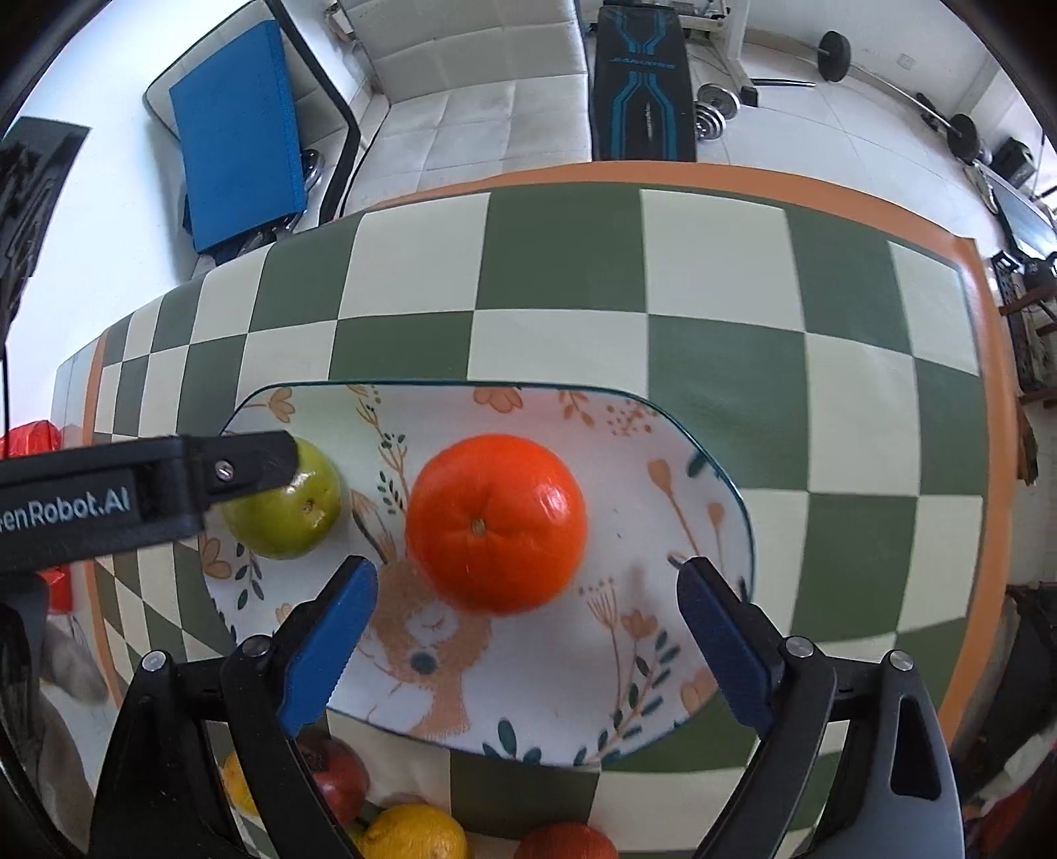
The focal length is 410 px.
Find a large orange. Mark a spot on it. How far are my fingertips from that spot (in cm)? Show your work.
Where the fingertips would meet: at (528, 561), depth ≈ 12.9 cm
Large orange: at (497, 517), depth ≈ 12.0 cm
Forward = object depth - fingertip depth = 12.0 - 12.9 = -0.9 cm
Right of the fingertips ≈ -0.9 cm
Down from the fingertips ≈ -1.6 cm
Total distance = √(forward² + right² + down²) = √((-0.9)² + (-0.9)² + (-1.6)²) = 2.0 cm
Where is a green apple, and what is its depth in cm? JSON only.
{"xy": [284, 523], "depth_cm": 14.7}
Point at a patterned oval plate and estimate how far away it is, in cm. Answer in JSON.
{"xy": [592, 675], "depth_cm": 15.5}
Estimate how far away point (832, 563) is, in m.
0.15
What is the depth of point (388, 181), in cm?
55.5
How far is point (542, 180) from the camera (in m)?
0.20
